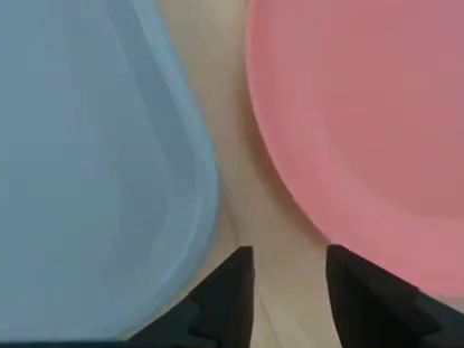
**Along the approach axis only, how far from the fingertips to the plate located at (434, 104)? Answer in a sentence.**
The plate located at (434, 104) lies ahead of the gripper tips, along the gripper axis, by 11.8 cm.

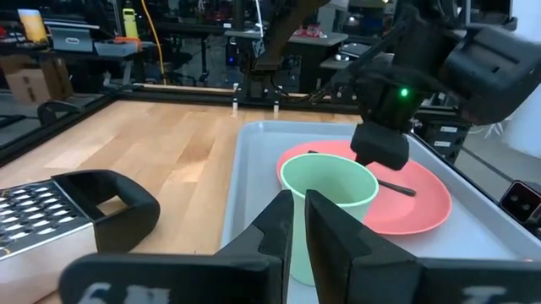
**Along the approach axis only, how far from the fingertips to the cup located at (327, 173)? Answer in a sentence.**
The cup located at (327, 173) lies ahead of the gripper tips, along the gripper axis, by 14.9 cm.

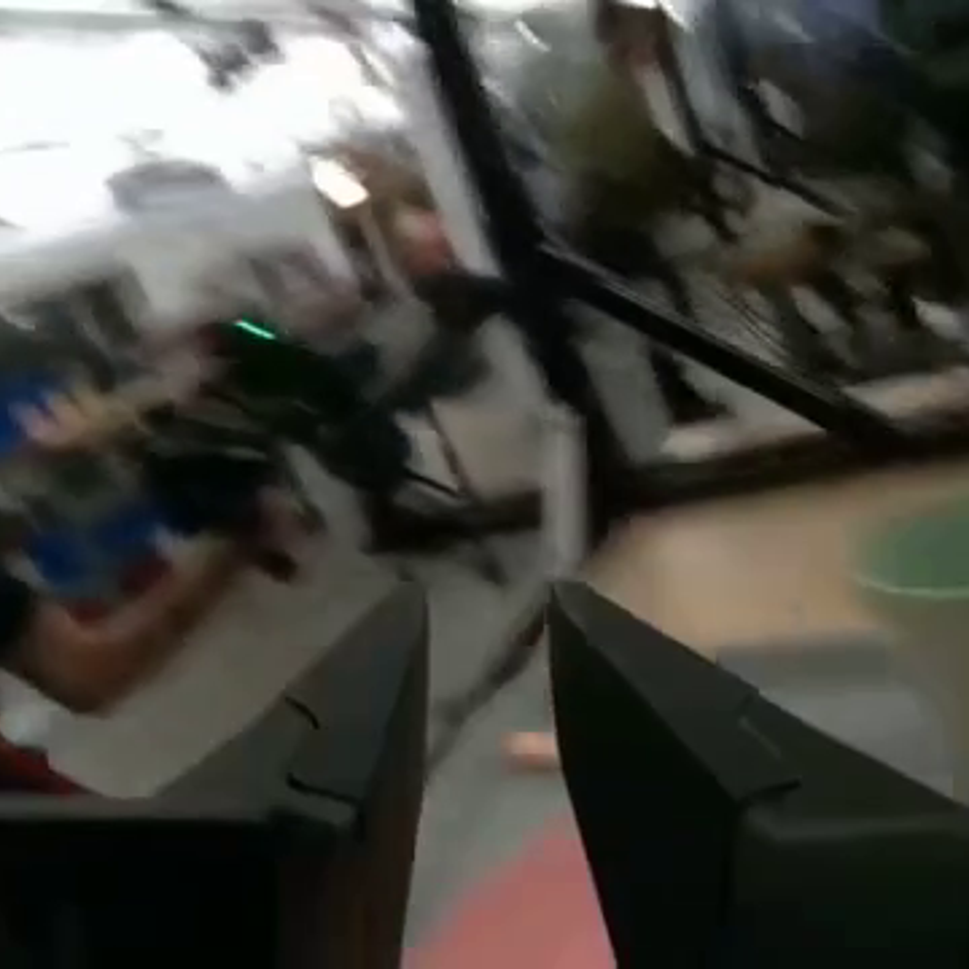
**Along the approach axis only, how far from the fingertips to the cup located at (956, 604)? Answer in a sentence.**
The cup located at (956, 604) lies ahead of the gripper tips, along the gripper axis, by 17.9 cm.

